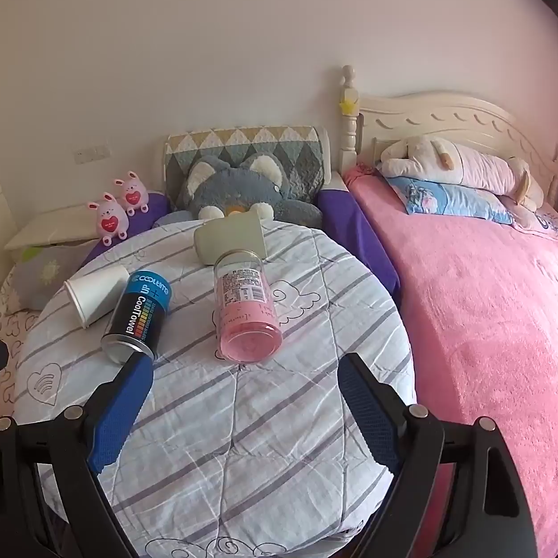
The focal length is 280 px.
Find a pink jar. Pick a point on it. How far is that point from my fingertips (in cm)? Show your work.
Where the fingertips would meet: pixel (247, 360), depth ~ 12.9 cm
Pink jar: pixel (245, 316), depth ~ 26.9 cm
Forward = object depth - fingertip depth = 26.9 - 12.9 = 14.0 cm
Right of the fingertips ~ 0.0 cm
Down from the fingertips ~ -0.6 cm
Straight-line distance = sqrt(forward**2 + right**2 + down**2) = sqrt(14.0**2 + 0.0**2 + (-0.6)**2) = 14.0 cm
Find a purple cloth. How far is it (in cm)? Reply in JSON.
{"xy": [344, 223], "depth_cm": 80.4}
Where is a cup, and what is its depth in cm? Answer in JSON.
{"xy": [95, 293], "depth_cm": 33.4}
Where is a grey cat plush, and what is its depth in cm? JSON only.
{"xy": [216, 189], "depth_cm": 97.6}
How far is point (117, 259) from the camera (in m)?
0.48
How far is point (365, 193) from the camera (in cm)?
98.8
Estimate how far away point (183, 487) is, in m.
0.20
